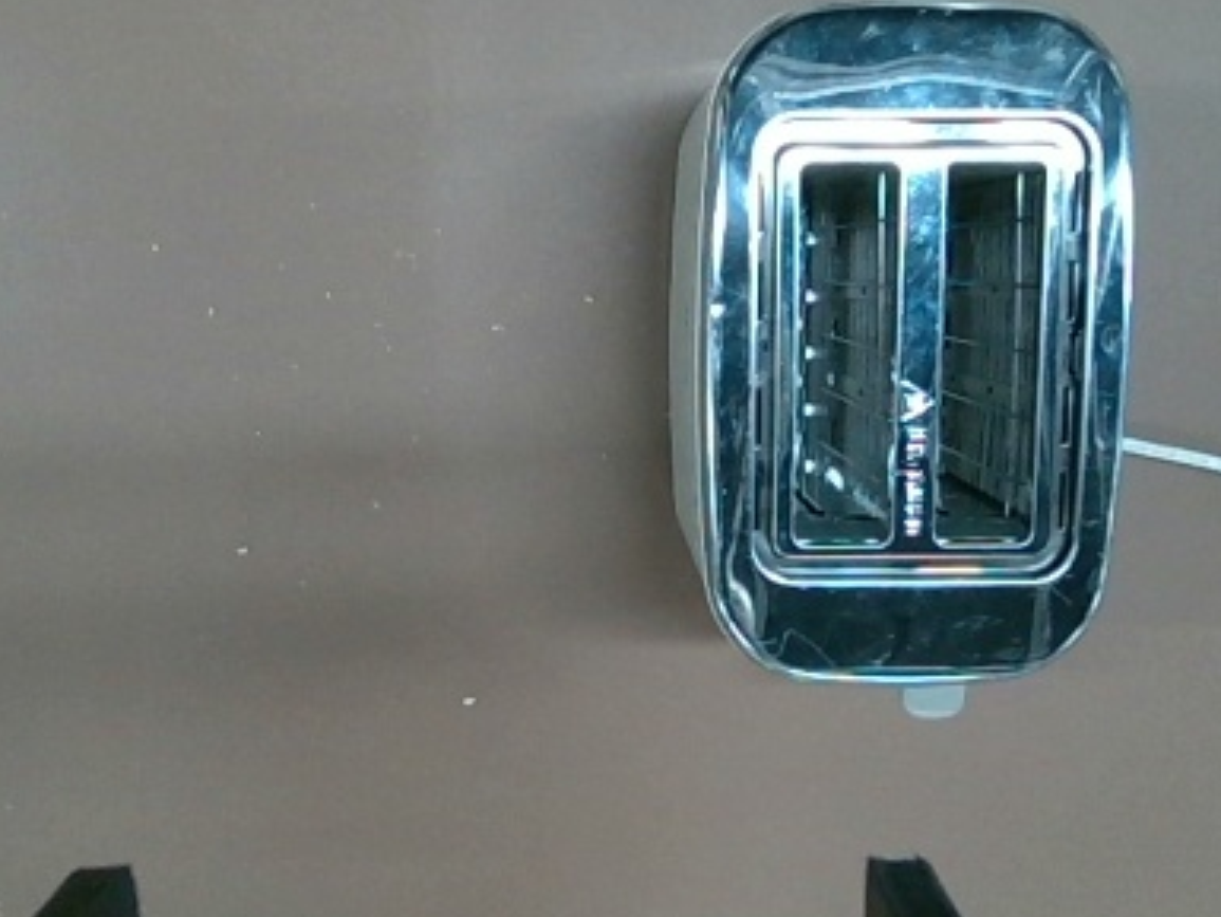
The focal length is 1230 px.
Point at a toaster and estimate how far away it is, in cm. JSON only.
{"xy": [905, 185], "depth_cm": 43.4}
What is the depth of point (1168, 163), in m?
0.604
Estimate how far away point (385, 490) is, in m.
0.628
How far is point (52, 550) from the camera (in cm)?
63.3
